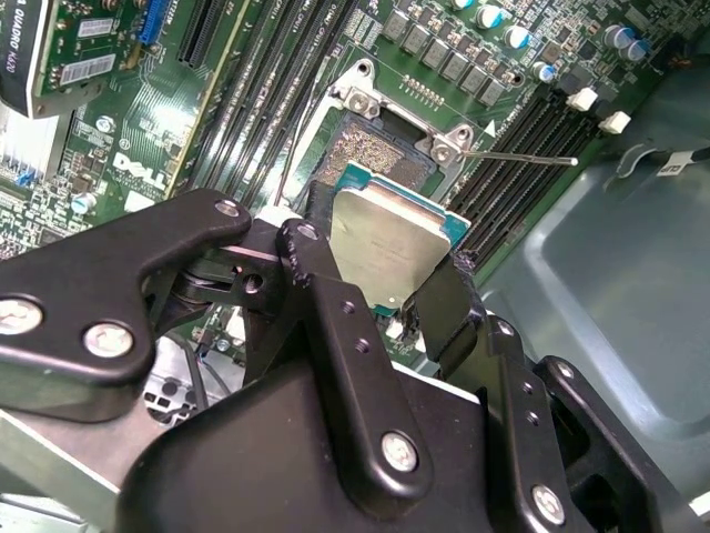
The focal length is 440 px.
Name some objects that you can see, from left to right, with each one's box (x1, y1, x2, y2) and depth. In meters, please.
- green computer motherboard: [0, 0, 710, 281], 0.204 m
- blue connector: [14, 170, 36, 188], 0.216 m
- black memory slot: [178, 0, 212, 62], 0.177 m
- black memory slot: [187, 0, 226, 69], 0.180 m
- black memory slot: [210, 0, 312, 194], 0.191 m
- black memory slot: [235, 2, 345, 205], 0.198 m
- white plastic connector: [385, 320, 404, 340], 0.249 m
- black memory slot: [466, 113, 584, 252], 0.207 m
- white plastic connector: [567, 88, 598, 112], 0.183 m
- white plastic connector: [599, 111, 631, 134], 0.188 m

